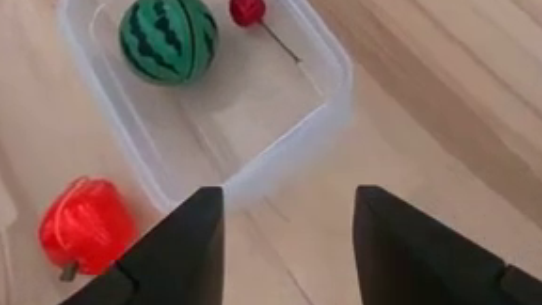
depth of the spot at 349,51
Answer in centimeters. Around 37.9 cm.
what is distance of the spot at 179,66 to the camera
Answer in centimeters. Somewhere near 36.4 cm.
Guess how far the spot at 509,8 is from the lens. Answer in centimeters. Approximately 35.4 cm.
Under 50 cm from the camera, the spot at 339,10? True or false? True.
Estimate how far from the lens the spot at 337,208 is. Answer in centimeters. Its depth is about 35.9 cm.
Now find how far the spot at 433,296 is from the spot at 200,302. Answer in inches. 1.1 in or so.
